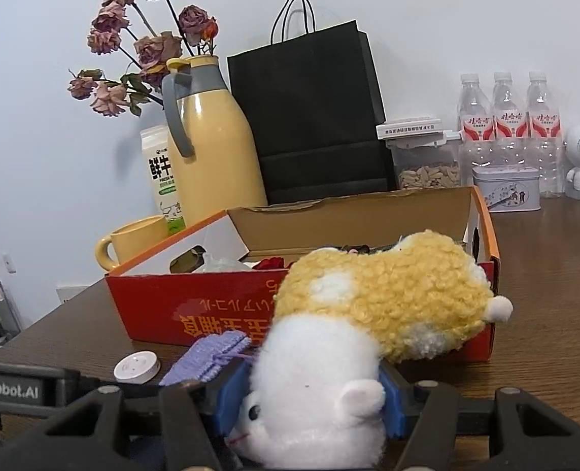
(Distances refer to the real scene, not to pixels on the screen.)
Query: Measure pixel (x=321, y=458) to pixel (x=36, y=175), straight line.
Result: 137.8 cm.
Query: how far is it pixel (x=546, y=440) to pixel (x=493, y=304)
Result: 8.7 cm.
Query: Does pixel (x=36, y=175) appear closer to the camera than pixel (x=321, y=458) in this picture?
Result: No.
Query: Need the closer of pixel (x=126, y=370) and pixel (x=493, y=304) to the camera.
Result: Pixel (x=493, y=304).
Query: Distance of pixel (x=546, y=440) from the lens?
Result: 5.2 cm.
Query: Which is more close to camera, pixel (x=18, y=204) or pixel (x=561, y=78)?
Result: Pixel (x=561, y=78).
